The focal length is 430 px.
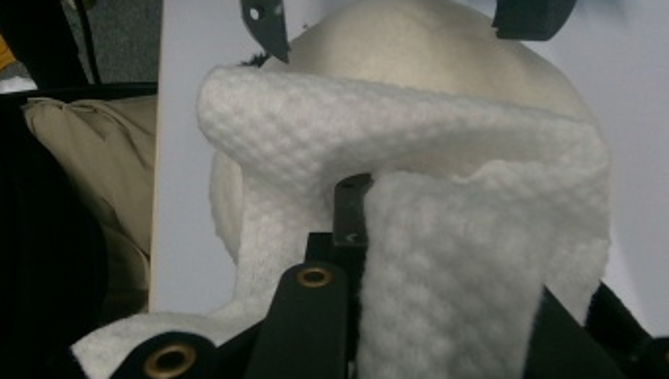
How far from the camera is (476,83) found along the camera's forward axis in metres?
0.099

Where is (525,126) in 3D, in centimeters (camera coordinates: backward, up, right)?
(-8.2, 1.2, 3.7)

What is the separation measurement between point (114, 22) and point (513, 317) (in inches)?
49.93

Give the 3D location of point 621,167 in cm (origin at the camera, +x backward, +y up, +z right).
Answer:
(-23.6, 1.3, 16.3)

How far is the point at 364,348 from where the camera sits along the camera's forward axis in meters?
0.070

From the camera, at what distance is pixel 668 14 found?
0.916ft

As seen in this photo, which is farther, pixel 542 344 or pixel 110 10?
pixel 110 10

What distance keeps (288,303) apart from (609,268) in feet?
0.682

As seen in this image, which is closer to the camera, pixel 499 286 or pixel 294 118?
pixel 499 286

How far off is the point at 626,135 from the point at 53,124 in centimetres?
39.6

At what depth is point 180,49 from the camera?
0.254 metres

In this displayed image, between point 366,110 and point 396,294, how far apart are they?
0.123ft

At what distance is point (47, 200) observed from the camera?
0.925 ft

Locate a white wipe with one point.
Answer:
(437,198)

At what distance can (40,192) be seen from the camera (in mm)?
281

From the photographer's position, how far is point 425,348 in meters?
0.064

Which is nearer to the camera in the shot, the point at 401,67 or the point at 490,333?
the point at 490,333

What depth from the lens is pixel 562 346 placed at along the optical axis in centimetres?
6.0
